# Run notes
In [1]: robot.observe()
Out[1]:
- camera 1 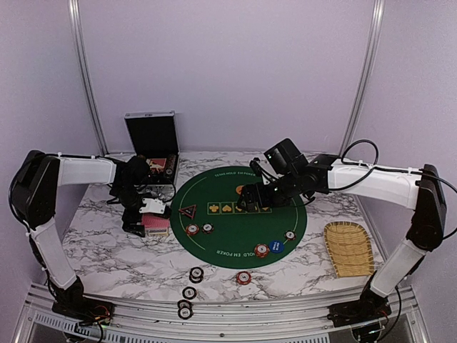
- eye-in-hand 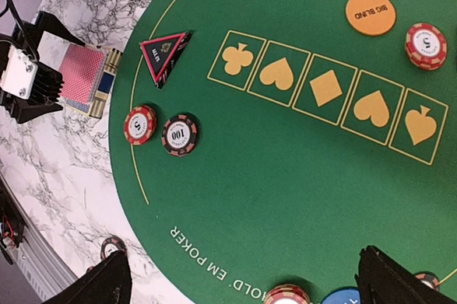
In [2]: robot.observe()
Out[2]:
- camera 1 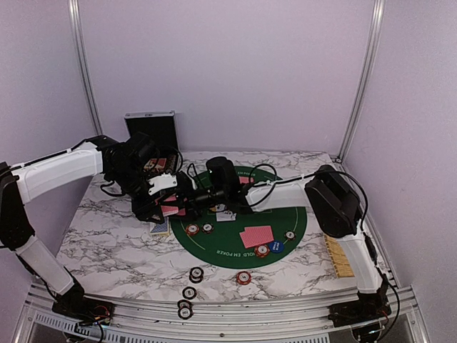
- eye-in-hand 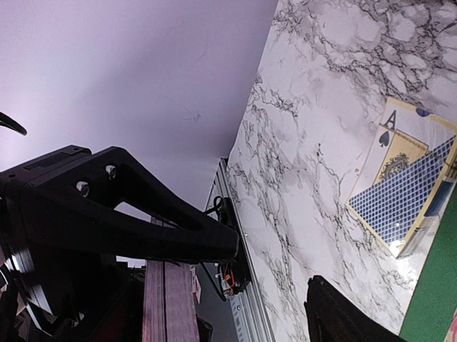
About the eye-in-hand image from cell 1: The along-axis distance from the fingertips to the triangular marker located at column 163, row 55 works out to 22.1 cm.
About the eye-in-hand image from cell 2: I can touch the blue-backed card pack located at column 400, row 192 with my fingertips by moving 11.2 cm to the right, 1.8 cm up and 4.6 cm forward.
